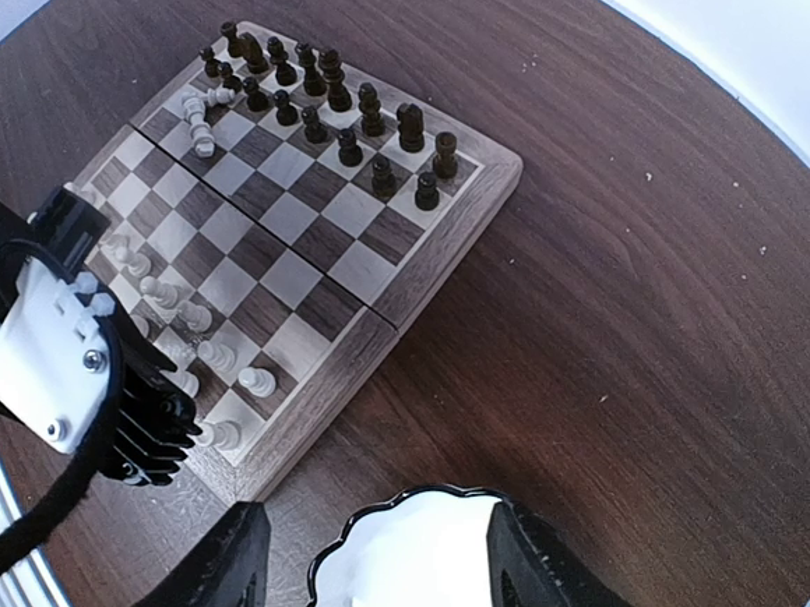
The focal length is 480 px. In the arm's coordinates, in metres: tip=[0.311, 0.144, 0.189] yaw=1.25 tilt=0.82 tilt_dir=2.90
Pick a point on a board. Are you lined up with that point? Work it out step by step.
Board: pixel (312, 271)
Where the gripper would land if lowered straight down: (402, 494)
Error right in the image ≈ -0.050 m
Error up in the image ≈ 0.130 m
Image right, in the arm's axes = (cos(yaw), sin(yaw)) = (cos(1.25), sin(1.25)) = (0.315, 0.949)
Image up, in the arm's axes = (-sin(yaw), cos(yaw)) = (-0.949, 0.315)
Move = error right × image right + error up × image up = -0.050 × (0.315, 0.949) + 0.130 × (-0.949, 0.315) = (-0.139, -0.006) m
Goal = tip + move = (0.311, 0.144) + (-0.139, -0.006) = (0.172, 0.138) m
Length of the move = √((-0.139)² + (-0.006)²) = 0.139 m
Lined up (within 0.02 m)? 0.139 ≥ 0.02, so no
